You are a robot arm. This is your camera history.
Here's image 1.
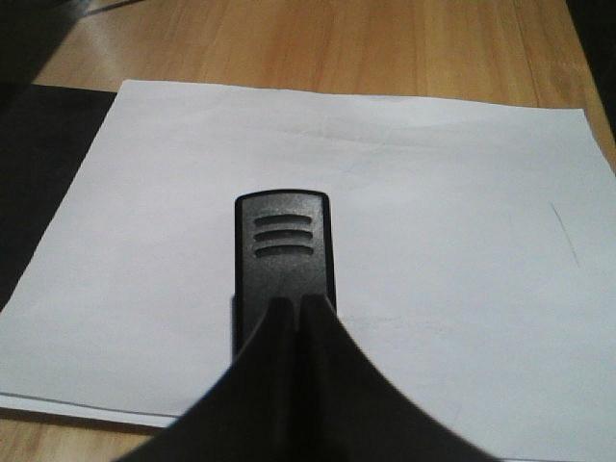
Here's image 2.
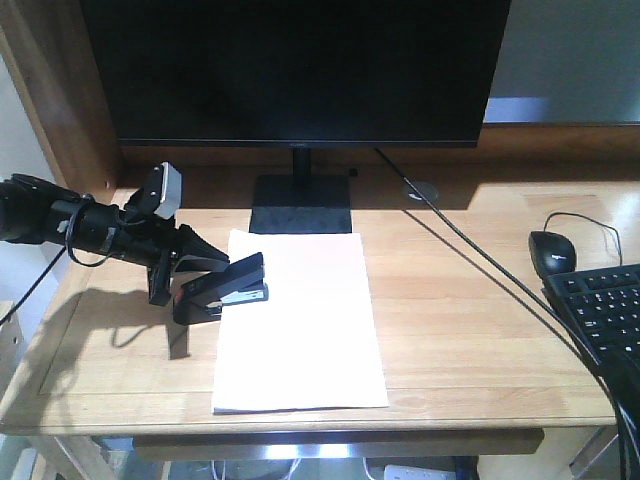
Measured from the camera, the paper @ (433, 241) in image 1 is 249 mm away.
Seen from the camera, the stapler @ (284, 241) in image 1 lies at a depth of 158 mm.
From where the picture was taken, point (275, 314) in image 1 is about 105 mm away.
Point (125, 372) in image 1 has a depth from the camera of 216 mm.
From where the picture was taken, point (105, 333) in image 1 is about 229 mm away.
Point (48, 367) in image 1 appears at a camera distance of 219 mm.
